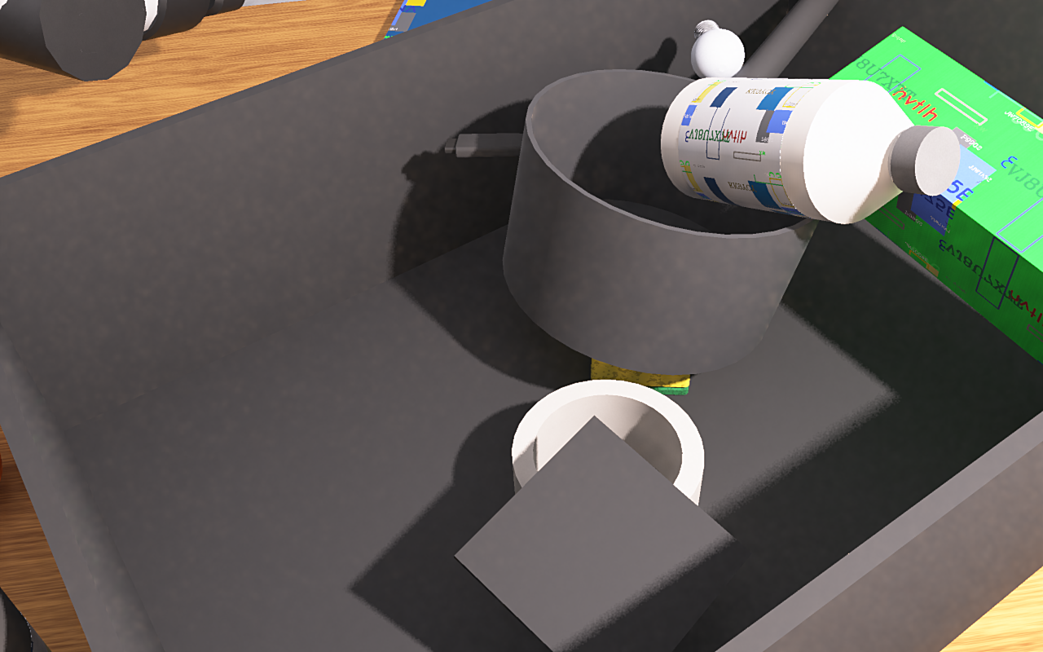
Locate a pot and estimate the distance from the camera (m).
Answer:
(631, 262), 0.492 m

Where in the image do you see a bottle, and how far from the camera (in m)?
(802,147), 0.456 m

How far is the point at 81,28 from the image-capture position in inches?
22.97

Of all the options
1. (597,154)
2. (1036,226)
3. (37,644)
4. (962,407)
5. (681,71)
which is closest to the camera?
(37,644)

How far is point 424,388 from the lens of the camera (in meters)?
0.604

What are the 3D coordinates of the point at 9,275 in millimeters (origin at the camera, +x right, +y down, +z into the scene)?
(-266, -26, 514)

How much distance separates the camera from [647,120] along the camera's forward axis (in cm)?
62.0

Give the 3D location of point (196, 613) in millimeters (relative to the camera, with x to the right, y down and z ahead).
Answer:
(-165, 146, 502)

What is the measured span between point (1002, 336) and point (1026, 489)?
0.865ft

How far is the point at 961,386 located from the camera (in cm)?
58.7

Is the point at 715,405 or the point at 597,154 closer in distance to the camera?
the point at 715,405

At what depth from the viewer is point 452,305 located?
0.655m

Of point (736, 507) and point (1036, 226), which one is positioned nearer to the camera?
point (1036, 226)

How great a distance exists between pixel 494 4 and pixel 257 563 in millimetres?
350

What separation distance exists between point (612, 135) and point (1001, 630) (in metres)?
0.351

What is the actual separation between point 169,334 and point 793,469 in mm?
373

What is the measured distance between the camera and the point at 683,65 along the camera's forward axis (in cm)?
72.3

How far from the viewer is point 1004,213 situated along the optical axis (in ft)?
1.563

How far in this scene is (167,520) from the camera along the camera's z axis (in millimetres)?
543
